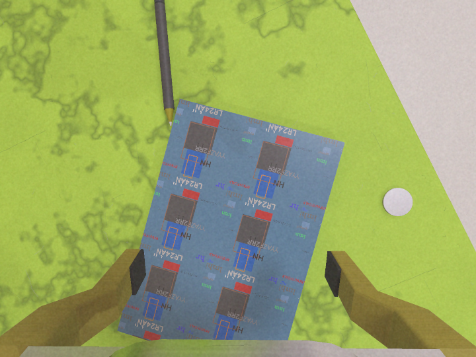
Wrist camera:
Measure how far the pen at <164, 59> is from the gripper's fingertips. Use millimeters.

155 mm

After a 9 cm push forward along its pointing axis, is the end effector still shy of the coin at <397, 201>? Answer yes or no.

no

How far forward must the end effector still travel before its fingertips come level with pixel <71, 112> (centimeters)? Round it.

11 cm

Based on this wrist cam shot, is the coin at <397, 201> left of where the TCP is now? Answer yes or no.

no

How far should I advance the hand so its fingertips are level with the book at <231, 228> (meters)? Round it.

0.07 m

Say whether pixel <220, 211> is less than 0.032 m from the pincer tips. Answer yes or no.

no

